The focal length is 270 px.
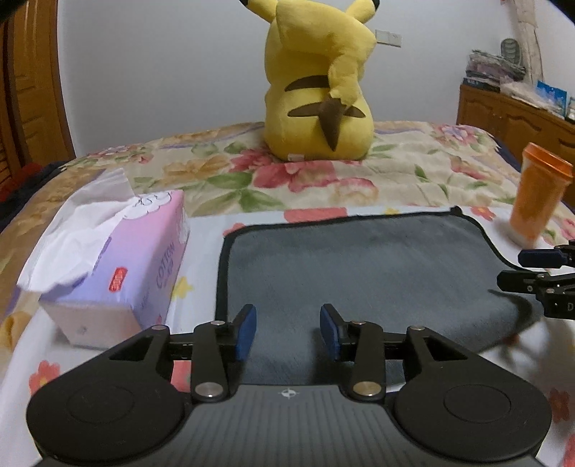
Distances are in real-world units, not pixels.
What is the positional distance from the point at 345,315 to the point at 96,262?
176mm

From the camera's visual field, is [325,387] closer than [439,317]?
Yes

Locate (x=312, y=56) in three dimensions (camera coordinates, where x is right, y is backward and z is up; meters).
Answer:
(0.040, -0.393, 0.350)

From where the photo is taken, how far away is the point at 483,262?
0.719ft

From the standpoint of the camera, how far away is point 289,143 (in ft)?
1.550

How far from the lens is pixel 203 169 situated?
49.5cm

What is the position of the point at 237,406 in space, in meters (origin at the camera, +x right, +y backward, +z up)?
(-0.013, -0.054, -0.036)

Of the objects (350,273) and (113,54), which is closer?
(350,273)

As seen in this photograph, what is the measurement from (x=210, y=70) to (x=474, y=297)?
1472mm

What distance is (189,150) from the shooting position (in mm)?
590

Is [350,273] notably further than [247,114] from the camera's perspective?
No

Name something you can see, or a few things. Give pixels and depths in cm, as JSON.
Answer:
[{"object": "grey towel", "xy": [359, 273], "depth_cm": 21.4}, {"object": "pink tissue box", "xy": [118, 266], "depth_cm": 15.0}, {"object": "floral bedspread", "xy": [323, 179], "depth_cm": 43.0}, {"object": "yellow Pikachu plush", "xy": [320, 82], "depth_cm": 42.2}]

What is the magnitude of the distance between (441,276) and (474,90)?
173.3cm

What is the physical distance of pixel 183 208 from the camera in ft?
0.814

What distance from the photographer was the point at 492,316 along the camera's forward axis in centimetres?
15.7

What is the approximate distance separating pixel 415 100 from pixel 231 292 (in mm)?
1710

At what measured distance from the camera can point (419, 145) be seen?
1.994ft

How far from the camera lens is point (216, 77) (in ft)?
3.799
